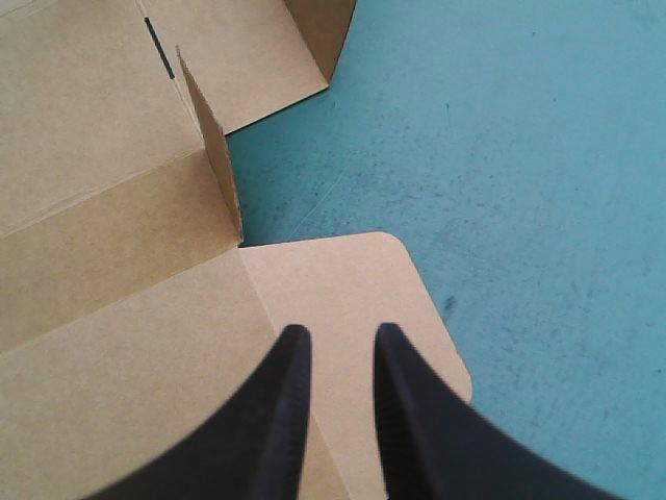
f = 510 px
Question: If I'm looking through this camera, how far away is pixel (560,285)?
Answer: Roughly 34.4 cm.

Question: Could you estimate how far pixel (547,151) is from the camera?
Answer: Pixel (547,151) sits about 37.0 cm away.

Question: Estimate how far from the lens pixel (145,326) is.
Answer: Approximately 33.2 cm.

